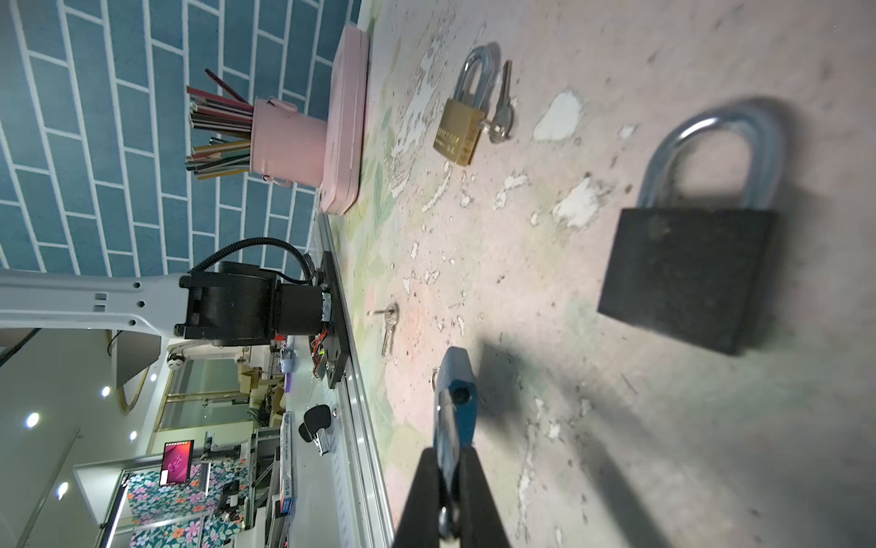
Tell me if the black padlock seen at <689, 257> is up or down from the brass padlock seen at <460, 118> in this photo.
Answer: Down.
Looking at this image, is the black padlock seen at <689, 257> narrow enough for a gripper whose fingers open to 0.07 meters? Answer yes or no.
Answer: Yes.
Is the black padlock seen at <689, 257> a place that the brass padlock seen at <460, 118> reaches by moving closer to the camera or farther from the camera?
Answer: Closer.
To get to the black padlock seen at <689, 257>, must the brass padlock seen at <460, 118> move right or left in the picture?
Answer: Right.
